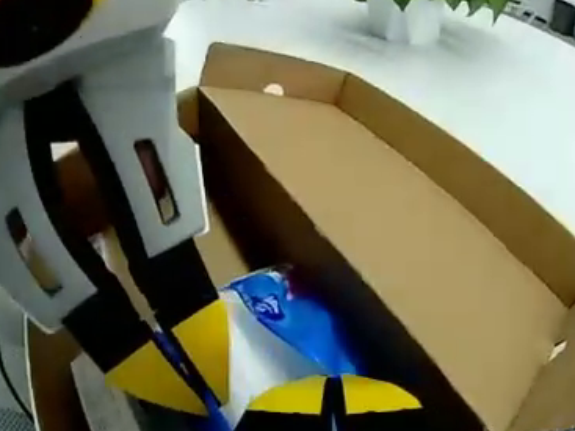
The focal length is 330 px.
What's farther from the viewpoint: point [514, 80] or point [220, 118]? Use a full sentence.
Answer: In terms of distance to the camera, between point [514, 80] and point [220, 118] the larger belongs to point [514, 80].
I want to know how far point [174, 202] is from the camera. Use a full sentence.
Answer: Point [174, 202] lies at roughly 9.9 cm from the camera.
Which object, point [453, 99] or point [93, 406], has more distance to the camera? Use a full sentence.
Answer: Given point [453, 99] and point [93, 406], the farther one from the lens is point [453, 99].
Depth reading at point [453, 273]? Use a full sentence.
Answer: Along the camera's viewing axis, point [453, 273] is 14.2 cm out.
